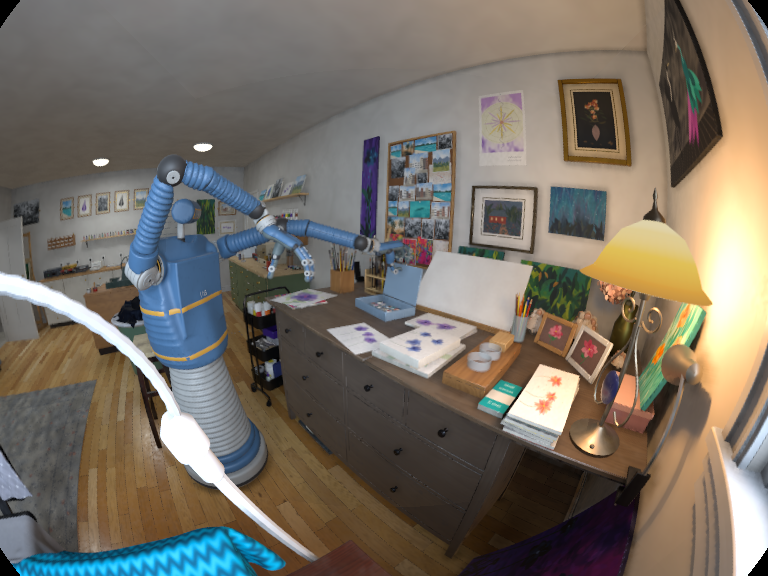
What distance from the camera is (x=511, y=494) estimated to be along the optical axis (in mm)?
1240

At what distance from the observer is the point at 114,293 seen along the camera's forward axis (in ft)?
7.374

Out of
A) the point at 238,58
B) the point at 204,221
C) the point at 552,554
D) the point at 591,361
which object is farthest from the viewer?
the point at 204,221

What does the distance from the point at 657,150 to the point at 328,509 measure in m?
2.592

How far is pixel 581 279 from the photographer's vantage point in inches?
49.01

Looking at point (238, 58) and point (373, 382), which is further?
point (238, 58)

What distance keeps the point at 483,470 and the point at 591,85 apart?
191.9 cm

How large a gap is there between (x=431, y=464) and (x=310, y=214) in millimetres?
2944

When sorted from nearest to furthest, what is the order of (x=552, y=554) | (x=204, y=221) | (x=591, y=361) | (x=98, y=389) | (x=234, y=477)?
(x=552, y=554), (x=591, y=361), (x=234, y=477), (x=98, y=389), (x=204, y=221)

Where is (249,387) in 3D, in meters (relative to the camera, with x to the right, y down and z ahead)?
(-1.241, 0.918, 2.264)

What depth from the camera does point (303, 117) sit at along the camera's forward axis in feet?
8.572

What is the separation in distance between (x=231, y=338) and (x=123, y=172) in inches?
159.09

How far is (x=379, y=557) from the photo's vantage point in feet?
2.957

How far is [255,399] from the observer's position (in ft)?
6.909

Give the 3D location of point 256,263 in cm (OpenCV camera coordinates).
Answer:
(-178.5, -34.3, 362.8)

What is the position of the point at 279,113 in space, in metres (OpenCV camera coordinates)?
(-1.108, -1.851, 2.423)

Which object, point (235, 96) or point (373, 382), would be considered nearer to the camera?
point (373, 382)

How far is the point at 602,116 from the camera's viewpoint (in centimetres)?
96.9

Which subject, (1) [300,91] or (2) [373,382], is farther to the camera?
(1) [300,91]

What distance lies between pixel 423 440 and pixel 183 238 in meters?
1.361

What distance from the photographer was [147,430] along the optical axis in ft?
4.627

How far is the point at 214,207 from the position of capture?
4809 mm

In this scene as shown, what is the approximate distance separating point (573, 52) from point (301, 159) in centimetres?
314.4
